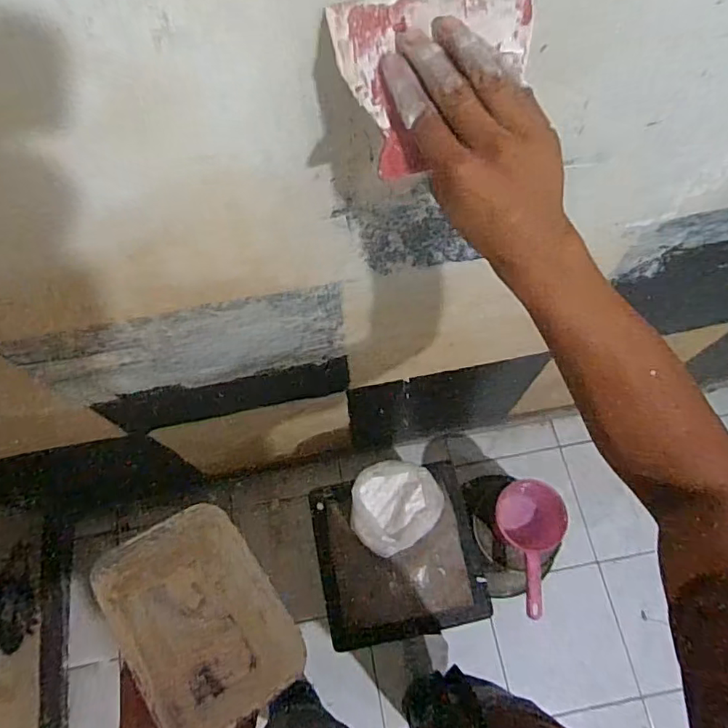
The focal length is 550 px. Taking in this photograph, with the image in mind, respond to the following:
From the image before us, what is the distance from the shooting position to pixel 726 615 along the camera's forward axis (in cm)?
31.5

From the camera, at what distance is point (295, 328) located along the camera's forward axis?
72.3 cm

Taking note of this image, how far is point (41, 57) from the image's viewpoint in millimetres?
332

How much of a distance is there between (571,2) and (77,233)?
419mm

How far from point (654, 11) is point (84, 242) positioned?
0.487 meters

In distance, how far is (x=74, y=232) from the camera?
46.7 cm

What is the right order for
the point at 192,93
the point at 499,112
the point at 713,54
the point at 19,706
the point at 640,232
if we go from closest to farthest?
the point at 499,112 → the point at 192,93 → the point at 713,54 → the point at 640,232 → the point at 19,706

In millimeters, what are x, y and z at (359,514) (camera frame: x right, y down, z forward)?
(-8, 267, 969)

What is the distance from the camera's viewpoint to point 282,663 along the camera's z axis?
47.2 centimetres

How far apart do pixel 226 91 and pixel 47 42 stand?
0.349 ft

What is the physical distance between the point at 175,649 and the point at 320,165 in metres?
0.422

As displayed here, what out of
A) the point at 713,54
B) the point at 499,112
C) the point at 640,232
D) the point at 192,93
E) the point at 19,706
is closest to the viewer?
the point at 499,112

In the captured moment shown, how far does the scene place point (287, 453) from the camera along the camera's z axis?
3.929 feet

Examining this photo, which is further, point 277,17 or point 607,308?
point 607,308

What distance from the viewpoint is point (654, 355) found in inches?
15.02

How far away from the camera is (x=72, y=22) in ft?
1.036

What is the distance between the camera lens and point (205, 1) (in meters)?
0.322

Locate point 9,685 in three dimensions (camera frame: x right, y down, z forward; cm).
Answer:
(-69.4, 62.9, 107.2)

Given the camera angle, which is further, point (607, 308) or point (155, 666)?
point (155, 666)

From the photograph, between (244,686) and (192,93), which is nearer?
(192,93)

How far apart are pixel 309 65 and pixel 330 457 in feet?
3.609

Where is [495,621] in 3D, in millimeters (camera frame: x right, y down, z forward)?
(314, 613, 1304)

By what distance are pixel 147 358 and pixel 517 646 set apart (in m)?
1.086
